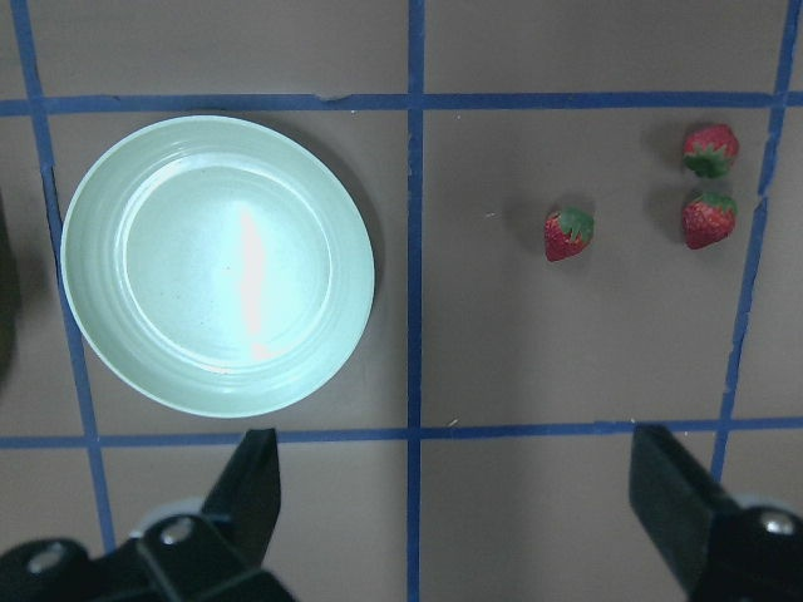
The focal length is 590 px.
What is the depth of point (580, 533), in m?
0.47
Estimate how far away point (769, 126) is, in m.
0.39
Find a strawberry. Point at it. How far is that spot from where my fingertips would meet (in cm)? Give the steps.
Where the fingertips would meet: pixel (453, 441), depth ≈ 15.9 cm
Strawberry: pixel (570, 226), depth ≈ 37.3 cm
Forward = object depth − fingertip depth = 37.3 − 15.9 = 21.4 cm
Right of the fingertips ≈ 8.9 cm
Down from the fingertips ≈ -8.5 cm
Total distance = √(forward² + right² + down²) = √(21.4² + 8.9² + (-8.5)²) = 24.7 cm
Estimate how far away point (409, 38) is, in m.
0.36
